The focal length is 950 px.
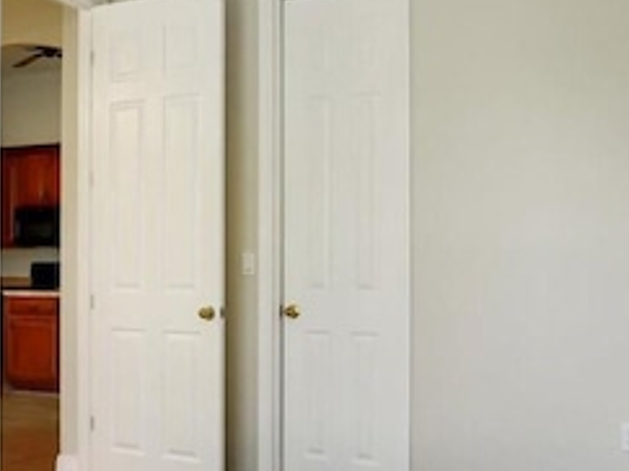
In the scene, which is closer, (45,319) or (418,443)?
(418,443)

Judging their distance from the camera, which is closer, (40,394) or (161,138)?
(161,138)

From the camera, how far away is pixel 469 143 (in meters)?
4.15

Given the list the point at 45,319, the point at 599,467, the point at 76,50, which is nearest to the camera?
the point at 599,467

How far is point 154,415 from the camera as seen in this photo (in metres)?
4.37

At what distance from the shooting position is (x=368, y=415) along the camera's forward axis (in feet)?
14.2

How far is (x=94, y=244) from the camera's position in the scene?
454 centimetres

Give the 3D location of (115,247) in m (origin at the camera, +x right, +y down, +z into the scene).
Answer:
(-0.97, 0.06, 4.49)

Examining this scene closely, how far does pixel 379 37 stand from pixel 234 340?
1561 mm

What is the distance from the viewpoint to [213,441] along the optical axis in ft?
13.9

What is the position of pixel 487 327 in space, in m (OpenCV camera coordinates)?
(0.71, 0.39, 4.11)

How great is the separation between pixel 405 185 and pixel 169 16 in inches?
53.0

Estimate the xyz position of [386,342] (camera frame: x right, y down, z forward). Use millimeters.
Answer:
(310, 479, 4289)

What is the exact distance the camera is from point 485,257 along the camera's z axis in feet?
13.5

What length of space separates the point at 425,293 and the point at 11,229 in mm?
5043

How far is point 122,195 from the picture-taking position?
4.48 m

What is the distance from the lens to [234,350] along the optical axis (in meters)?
4.53

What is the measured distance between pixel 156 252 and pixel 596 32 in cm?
210

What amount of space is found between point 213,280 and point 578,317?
154 cm

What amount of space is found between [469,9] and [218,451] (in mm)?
2223

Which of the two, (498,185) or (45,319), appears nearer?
(498,185)

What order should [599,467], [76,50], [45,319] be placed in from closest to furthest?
[599,467] < [76,50] < [45,319]

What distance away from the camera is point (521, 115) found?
13.4 feet
